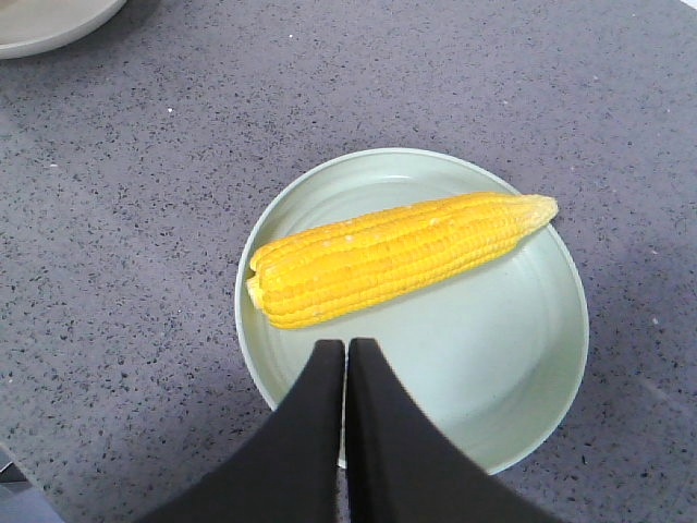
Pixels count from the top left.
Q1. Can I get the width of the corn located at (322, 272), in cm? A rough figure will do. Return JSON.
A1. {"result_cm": 5}

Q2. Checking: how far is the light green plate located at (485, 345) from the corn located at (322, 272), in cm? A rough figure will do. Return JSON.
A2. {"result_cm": 10}

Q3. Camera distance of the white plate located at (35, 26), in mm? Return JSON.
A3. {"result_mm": 378}

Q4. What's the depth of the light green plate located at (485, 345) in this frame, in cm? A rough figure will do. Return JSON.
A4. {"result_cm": 30}

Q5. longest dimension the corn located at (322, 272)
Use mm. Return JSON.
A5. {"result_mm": 178}

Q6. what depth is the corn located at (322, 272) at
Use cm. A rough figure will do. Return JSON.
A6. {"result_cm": 27}

